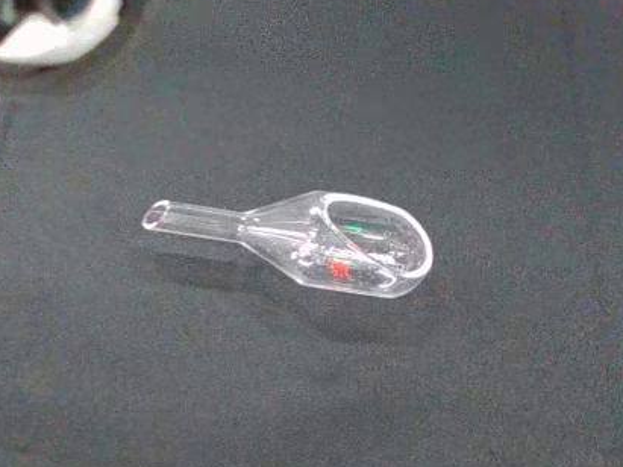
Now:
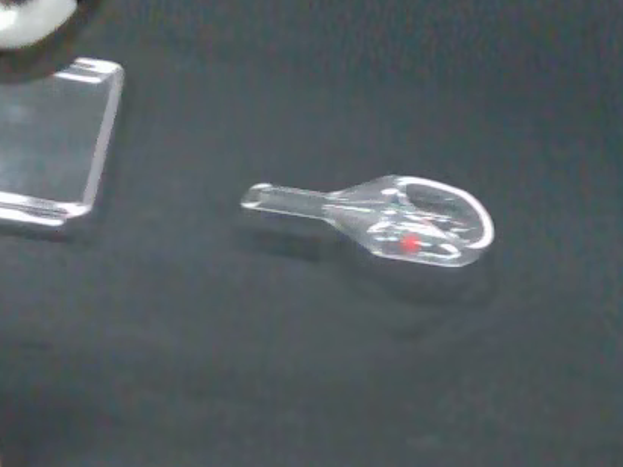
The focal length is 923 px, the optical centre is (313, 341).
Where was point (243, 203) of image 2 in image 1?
[143, 224]
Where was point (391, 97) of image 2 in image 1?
[326, 97]
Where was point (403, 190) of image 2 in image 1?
[332, 208]
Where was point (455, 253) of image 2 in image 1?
[390, 282]
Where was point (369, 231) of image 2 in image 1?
[290, 256]
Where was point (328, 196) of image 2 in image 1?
[241, 215]
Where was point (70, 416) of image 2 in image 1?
out of view
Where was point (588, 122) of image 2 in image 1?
[551, 124]
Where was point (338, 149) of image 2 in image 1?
[260, 157]
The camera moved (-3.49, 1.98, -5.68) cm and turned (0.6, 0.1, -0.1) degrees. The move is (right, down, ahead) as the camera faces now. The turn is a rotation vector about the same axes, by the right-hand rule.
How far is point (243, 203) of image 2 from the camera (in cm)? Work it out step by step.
Same point in image 1: (143, 224)
Lens distortion: small
With the camera's turn undone = (143, 224) rotated by (-0.6, -0.1, 0.1) degrees = (142, 233)
Shift in x = 142 - 243 = -101 px
Pixels from centre = 142 - 313 = -171 px
Depth = (focal length · move right - pixels from centre · move ahead) / shift = (923 · (-3.49) - (-171) · (-5.68)) / (-101) = (-3221.27 - 971.28) / (-101) = -4192.55 / (-101) = 41.5 cm
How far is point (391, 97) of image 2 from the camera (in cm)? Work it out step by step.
Same point in image 1: (326, 97)
Lens distortion: small
With the camera's turn undone = (326, 97) rotated by (-0.6, -0.1, 0.1) degrees = (325, 107)
Shift in x = 325 - 391 = -66 px
Pixels from centre = 325 - 313 = 12 px
Depth = (focal length · move right - pixels from centre · move ahead) / shift = (923 · (-3.49) - 12 · (-5.68)) / (-66) = (-3221.27 - (-68.16)) / (-66) = -3153.11 / (-66) = 47.8 cm
